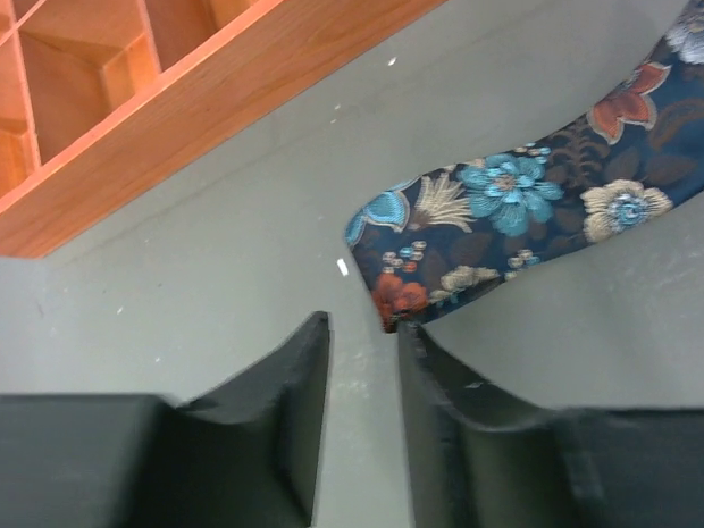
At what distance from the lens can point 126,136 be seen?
19.9 centimetres

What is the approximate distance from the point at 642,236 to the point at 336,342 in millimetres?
121

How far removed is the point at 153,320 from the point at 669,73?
0.803ft

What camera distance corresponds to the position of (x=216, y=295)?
0.222 meters

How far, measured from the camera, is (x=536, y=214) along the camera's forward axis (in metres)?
0.136

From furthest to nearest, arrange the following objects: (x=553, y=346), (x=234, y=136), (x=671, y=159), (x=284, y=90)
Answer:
1. (x=234, y=136)
2. (x=284, y=90)
3. (x=553, y=346)
4. (x=671, y=159)

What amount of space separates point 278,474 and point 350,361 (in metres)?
0.125

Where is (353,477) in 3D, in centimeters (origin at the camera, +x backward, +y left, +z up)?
(-18.3, -0.1, -8.9)

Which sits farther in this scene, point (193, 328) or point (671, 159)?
point (193, 328)

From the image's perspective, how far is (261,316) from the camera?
0.685 feet

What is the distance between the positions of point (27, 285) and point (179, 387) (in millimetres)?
148

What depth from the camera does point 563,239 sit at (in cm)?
13.4

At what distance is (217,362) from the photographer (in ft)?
0.716

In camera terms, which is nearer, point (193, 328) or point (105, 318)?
point (193, 328)

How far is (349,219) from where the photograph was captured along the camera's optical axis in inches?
7.59

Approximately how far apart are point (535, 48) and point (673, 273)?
94 mm

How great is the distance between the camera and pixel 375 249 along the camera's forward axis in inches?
5.80

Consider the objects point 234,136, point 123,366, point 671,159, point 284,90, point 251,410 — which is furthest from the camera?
point 123,366

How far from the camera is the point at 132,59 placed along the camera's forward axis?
10.07 inches

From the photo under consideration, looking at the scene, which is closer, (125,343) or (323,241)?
(323,241)

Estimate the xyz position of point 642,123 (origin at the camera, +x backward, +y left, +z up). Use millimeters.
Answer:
(-130, -87, 42)

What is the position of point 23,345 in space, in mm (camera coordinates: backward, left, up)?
(-289, 214, -53)
